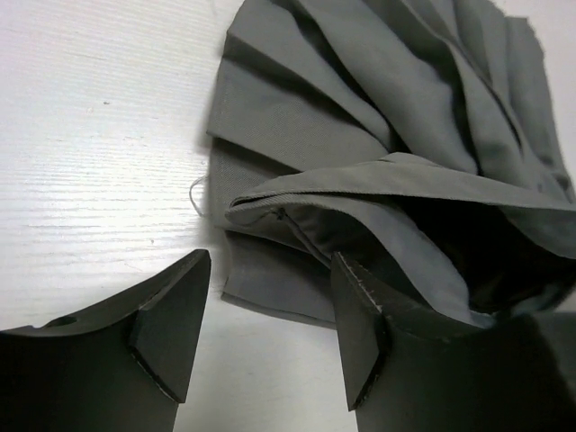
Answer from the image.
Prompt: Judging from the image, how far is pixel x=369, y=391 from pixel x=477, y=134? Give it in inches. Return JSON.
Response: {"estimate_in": 9.2}

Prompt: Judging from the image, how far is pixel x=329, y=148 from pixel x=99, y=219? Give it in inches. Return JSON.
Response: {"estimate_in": 5.9}

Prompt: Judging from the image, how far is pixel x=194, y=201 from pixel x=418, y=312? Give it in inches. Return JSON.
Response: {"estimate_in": 6.1}

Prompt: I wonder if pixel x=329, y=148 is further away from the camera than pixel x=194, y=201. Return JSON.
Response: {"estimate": true}

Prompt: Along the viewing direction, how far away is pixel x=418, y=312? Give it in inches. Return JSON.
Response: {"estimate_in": 3.2}

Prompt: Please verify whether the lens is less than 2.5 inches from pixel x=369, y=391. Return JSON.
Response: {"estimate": false}

